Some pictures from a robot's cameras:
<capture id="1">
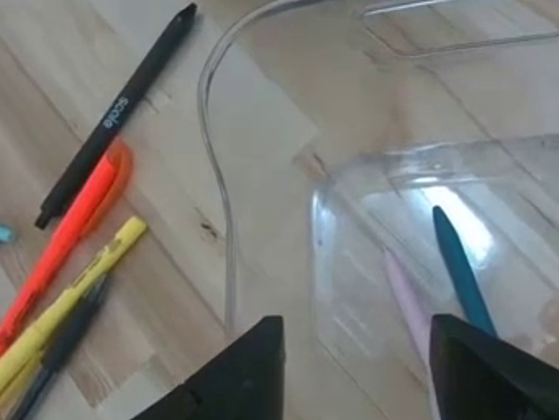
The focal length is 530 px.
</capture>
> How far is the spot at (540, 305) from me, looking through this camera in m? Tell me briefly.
I'd estimate 0.216 m.
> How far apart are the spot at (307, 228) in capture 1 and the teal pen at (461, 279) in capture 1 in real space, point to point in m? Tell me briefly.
It's about 0.074 m.
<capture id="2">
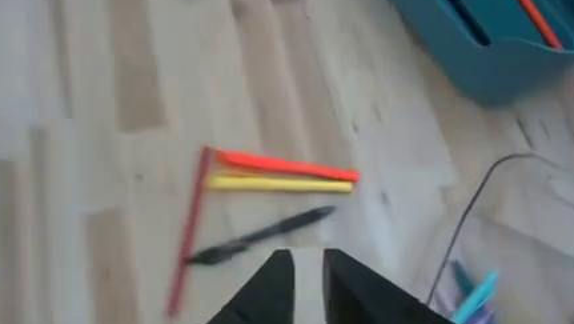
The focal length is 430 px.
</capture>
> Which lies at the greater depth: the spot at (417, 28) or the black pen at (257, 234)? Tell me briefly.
The spot at (417, 28).
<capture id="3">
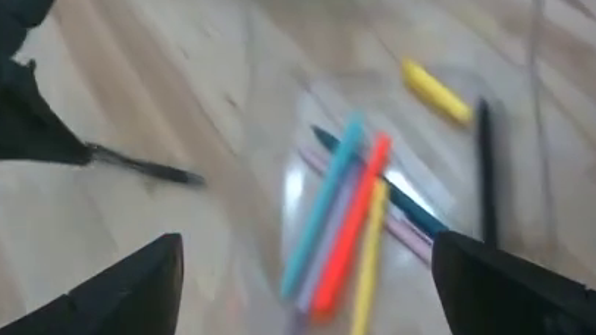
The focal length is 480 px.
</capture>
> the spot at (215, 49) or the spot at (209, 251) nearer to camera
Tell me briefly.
Looks like the spot at (209, 251).
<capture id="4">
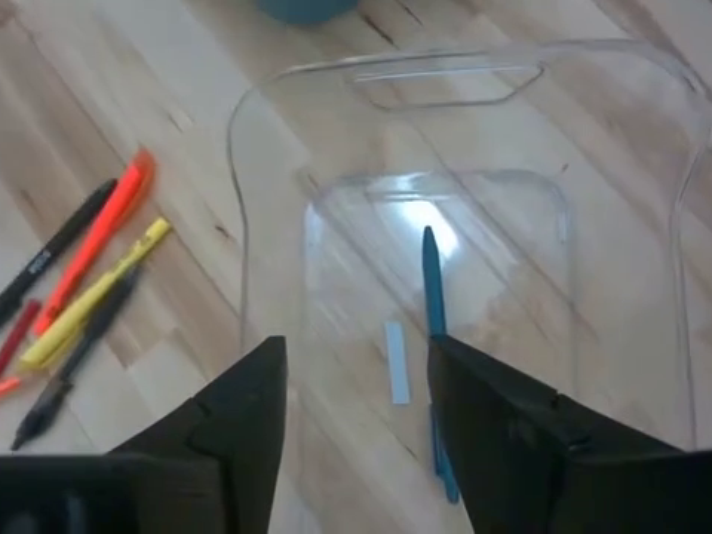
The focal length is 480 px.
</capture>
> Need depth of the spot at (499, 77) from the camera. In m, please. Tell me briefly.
0.288 m or so.
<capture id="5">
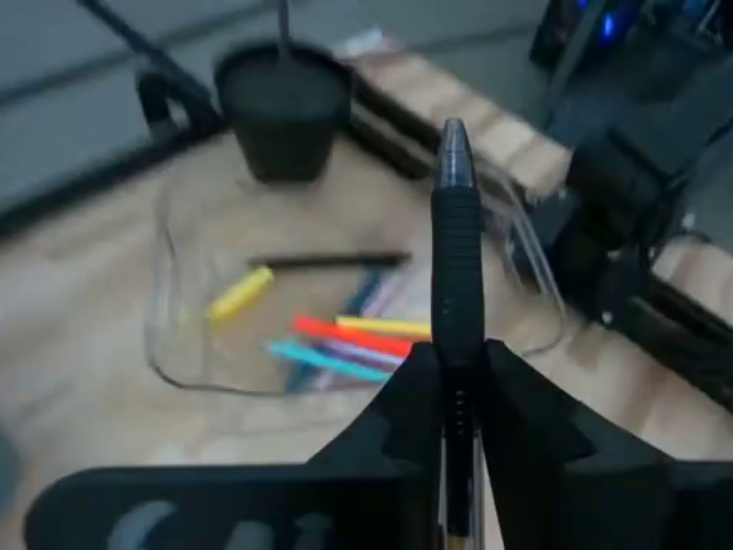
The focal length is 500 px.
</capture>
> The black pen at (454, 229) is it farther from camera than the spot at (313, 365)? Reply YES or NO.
NO
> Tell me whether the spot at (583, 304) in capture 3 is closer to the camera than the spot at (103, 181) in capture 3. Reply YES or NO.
YES
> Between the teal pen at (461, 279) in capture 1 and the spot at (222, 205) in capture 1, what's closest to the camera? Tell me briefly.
Going with the teal pen at (461, 279) in capture 1.
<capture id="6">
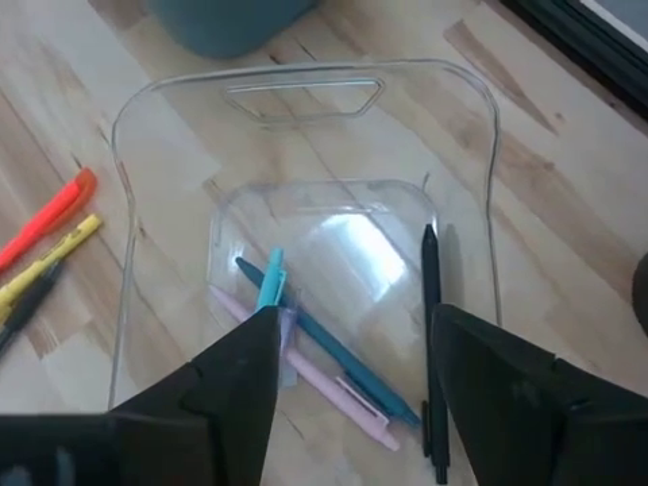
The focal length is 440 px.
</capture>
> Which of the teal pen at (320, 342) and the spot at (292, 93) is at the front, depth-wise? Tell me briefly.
The teal pen at (320, 342) is nearer the lens.
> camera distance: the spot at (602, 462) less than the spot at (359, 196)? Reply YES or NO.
YES
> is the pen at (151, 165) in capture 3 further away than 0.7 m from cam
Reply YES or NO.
NO
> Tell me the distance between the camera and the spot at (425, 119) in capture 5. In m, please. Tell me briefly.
Depth: 0.579 m.
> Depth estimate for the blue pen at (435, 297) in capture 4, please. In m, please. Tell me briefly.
Somewhere near 0.273 m.
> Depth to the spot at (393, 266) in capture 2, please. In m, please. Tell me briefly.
Depth: 0.385 m.
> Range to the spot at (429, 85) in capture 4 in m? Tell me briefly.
About 0.292 m.
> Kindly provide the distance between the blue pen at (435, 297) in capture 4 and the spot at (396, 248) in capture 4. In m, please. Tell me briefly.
Roughly 0.035 m in a straight line.
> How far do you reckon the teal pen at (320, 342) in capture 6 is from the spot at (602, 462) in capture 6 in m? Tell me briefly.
0.217 m or so.
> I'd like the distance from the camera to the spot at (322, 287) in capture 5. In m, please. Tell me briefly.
It's 0.438 m away.
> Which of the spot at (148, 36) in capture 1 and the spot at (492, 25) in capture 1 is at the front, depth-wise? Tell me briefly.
Should be the spot at (492, 25) in capture 1.
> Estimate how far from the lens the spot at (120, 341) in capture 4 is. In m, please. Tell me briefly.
Roughly 0.288 m.
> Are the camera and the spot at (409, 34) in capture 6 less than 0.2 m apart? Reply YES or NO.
NO
